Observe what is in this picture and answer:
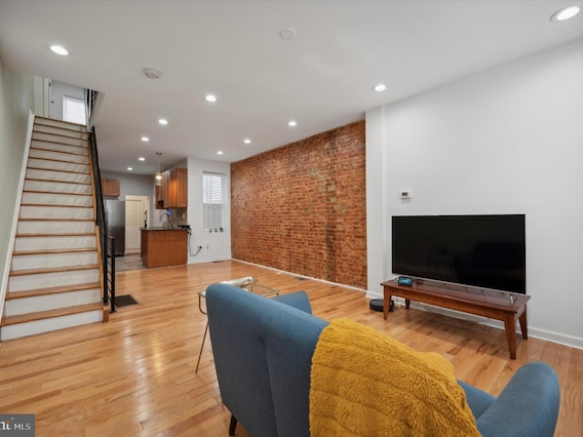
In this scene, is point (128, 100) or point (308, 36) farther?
point (128, 100)

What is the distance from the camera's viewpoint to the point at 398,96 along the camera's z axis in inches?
137

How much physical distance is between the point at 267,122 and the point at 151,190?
688cm

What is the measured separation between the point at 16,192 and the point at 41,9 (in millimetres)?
2693

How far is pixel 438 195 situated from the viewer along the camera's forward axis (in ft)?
10.6

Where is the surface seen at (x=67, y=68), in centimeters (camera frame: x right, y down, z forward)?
(-239, -160, 283)

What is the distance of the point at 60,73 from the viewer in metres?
2.93

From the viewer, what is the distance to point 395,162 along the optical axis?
143 inches

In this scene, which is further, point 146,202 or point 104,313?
point 146,202

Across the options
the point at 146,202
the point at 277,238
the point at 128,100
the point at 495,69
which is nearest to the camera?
the point at 495,69

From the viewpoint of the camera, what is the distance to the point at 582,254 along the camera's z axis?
236cm

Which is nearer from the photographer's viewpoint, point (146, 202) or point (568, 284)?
point (568, 284)

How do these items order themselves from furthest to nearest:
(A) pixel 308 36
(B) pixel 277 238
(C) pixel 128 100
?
(B) pixel 277 238
(C) pixel 128 100
(A) pixel 308 36

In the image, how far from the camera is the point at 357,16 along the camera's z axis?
6.87 feet

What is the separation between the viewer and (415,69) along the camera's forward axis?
284 centimetres

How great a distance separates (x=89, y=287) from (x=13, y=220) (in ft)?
4.37

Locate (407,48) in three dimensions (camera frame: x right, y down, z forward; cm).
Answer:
(109, -160, 249)

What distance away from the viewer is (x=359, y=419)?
65 cm

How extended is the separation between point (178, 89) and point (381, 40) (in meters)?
2.40

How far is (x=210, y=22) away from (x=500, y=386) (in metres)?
3.52

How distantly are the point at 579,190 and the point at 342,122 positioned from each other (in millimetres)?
3010

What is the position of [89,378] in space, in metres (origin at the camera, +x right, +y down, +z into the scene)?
(-1.52, 1.20, 2.00)

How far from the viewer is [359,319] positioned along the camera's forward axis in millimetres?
3113
